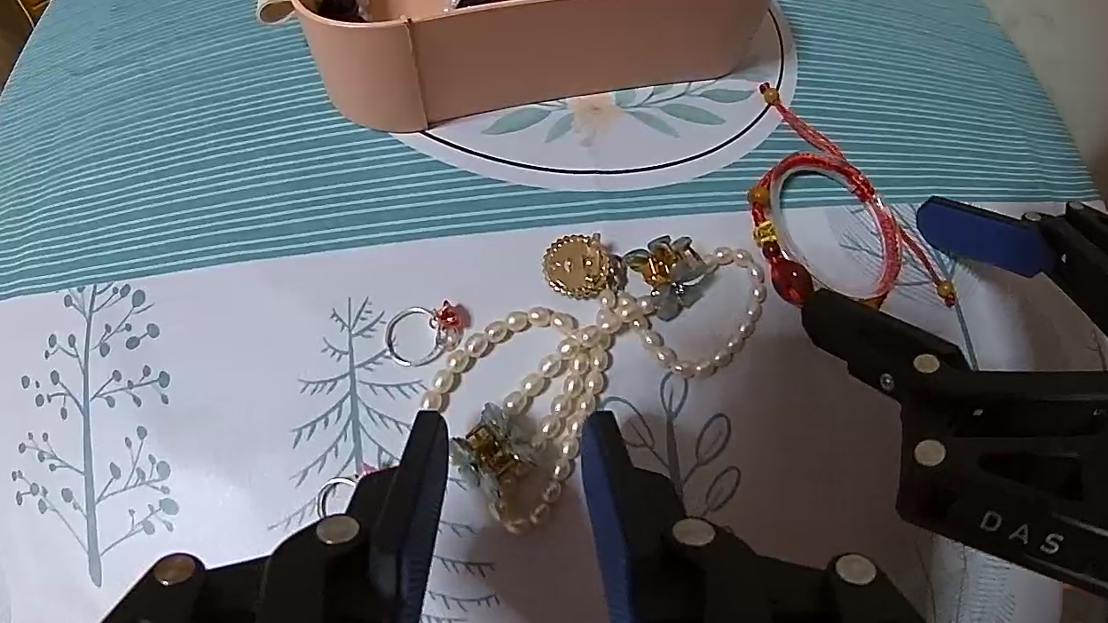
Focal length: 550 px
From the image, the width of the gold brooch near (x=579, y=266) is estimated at 2.4 centimetres.
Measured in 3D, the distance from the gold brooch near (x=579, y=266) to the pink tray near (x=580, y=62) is 7.1 centimetres.
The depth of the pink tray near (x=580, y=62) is 17.1 centimetres.
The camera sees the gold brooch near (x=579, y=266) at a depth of 15.8 centimetres.
